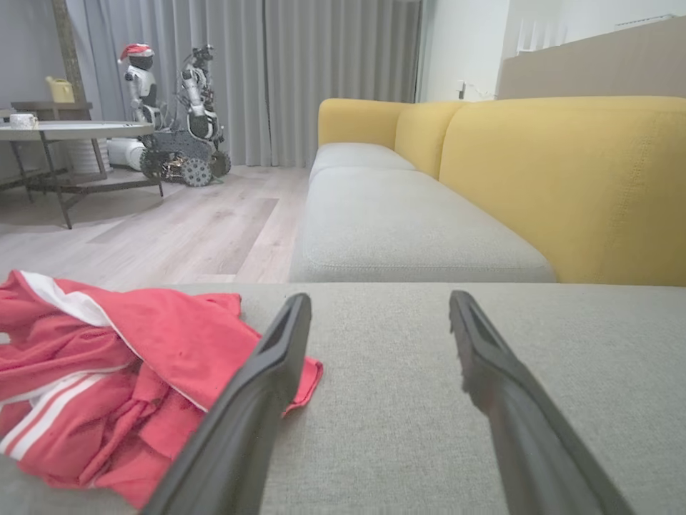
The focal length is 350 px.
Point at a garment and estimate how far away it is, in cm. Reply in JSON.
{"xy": [93, 394], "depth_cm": 23.2}
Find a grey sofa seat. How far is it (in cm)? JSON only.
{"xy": [391, 229], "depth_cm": 77.6}
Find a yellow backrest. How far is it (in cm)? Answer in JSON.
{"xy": [610, 176], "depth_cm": 66.1}
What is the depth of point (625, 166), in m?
0.637
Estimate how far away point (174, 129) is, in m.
2.653
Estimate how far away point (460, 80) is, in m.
2.269
